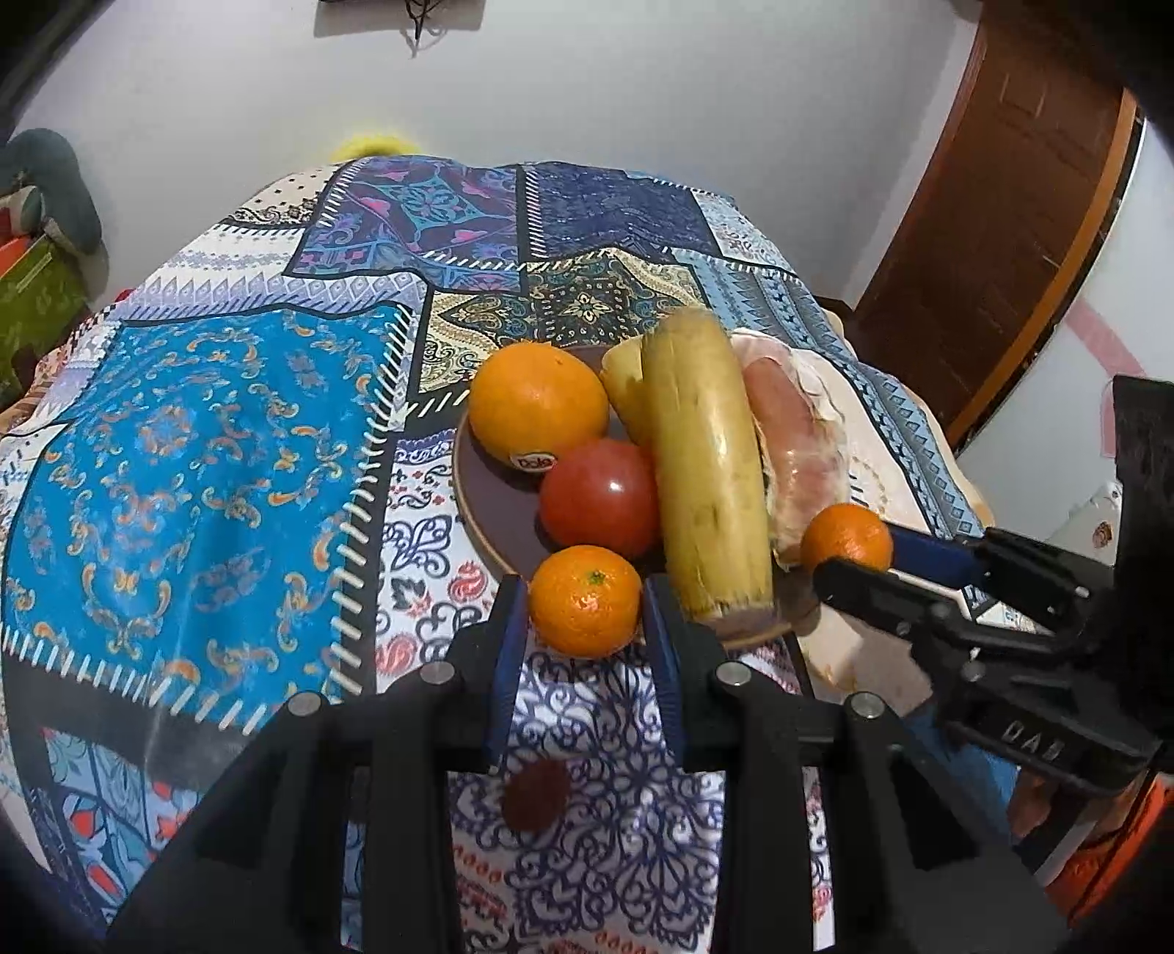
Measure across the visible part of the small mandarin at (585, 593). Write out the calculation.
Actual size ≈ 3.4 cm
Opposite edges: (585, 544), (585, 658)
Size in pixels = 658 − 544 = 114 px
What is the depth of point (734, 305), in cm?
38.1
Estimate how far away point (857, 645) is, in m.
0.180
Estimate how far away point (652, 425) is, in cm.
15.2
